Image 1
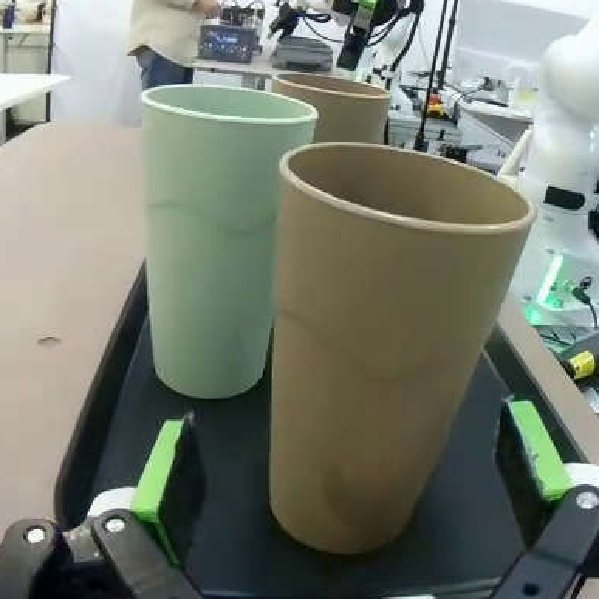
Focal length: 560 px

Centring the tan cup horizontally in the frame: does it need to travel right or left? Left.
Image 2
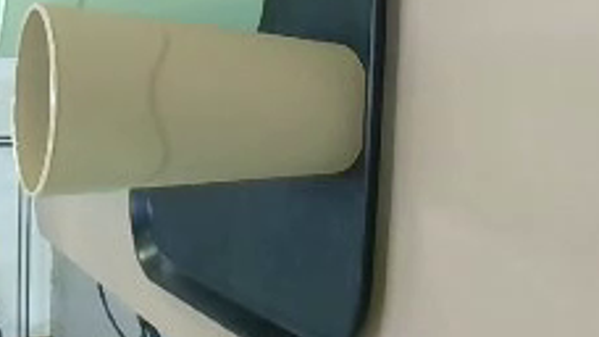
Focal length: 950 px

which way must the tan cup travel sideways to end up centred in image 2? Right.
